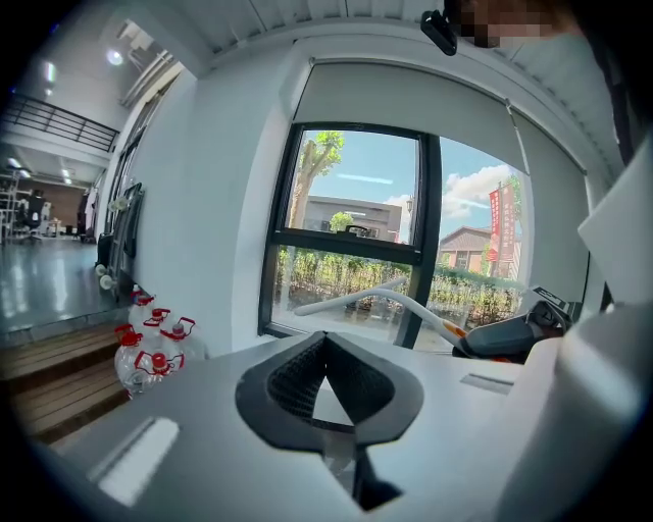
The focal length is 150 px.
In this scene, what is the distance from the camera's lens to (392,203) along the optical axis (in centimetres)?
83.2

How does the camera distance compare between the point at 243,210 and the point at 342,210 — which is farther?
the point at 342,210

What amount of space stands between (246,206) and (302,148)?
591mm

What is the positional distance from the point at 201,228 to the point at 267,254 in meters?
0.388

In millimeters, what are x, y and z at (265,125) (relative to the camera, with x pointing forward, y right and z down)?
(605, -301, -657)

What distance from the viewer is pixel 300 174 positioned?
0.914m

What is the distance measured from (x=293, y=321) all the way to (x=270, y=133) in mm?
1162

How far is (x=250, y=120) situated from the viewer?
610mm

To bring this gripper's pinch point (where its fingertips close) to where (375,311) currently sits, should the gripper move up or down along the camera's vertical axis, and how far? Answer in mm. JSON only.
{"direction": "down", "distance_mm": 290}

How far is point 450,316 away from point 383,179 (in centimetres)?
92.4

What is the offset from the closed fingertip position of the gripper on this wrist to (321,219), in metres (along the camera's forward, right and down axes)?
(0.793, -0.032, -0.275)

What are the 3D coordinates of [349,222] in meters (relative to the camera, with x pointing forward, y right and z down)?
(0.877, 0.137, -0.198)

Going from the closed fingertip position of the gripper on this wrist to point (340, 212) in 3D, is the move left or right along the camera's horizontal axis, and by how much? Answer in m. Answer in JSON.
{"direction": "right", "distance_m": 0.077}

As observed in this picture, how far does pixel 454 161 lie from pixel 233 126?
1315 mm

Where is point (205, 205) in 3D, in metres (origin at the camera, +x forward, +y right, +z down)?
(0.662, -0.626, -0.268)

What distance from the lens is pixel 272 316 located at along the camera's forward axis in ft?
3.368

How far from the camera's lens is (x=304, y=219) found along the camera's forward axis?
920 millimetres

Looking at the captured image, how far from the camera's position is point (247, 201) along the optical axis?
25.36 inches

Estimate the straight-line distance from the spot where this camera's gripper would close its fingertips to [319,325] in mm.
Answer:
966

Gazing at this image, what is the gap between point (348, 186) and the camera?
87.0cm

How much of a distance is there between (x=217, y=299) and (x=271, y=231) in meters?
0.471

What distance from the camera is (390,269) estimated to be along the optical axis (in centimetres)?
86.1

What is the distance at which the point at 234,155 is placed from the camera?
0.628 m

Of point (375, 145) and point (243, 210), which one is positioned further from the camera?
point (375, 145)

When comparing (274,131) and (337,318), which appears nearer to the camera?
(274,131)
